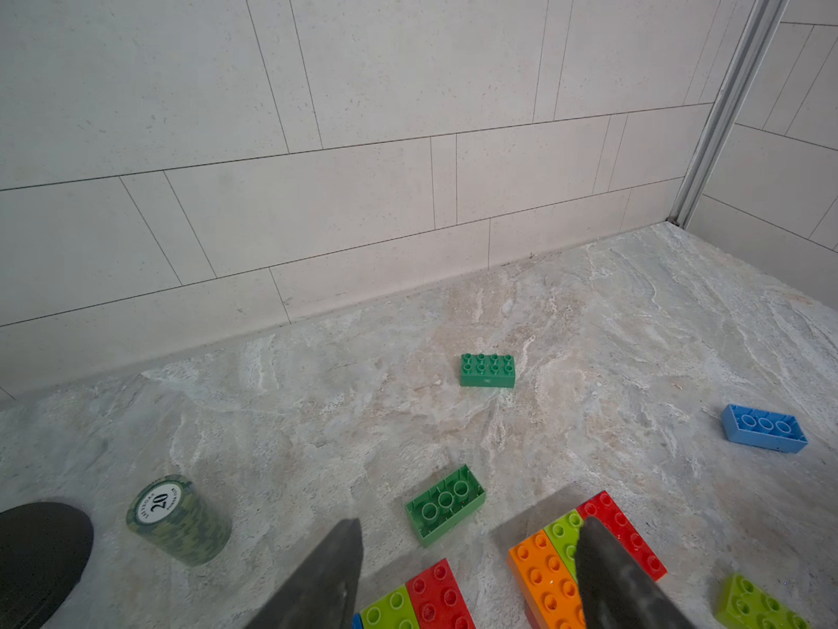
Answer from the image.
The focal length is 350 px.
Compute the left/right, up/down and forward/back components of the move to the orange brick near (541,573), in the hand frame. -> 5.0 cm to the right, 16.3 cm down and 8.4 cm forward.
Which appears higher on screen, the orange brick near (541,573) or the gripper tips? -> The gripper tips.
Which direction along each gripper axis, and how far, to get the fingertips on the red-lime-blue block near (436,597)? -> 2.2 cm to the left, 16.7 cm down and 7.1 cm forward.
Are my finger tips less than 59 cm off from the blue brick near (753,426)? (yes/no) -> Yes.
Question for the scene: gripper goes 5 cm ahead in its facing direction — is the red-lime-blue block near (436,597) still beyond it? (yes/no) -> Yes.
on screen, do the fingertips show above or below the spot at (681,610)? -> Above.
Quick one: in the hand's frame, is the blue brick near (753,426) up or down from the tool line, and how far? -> 15.5 cm down.
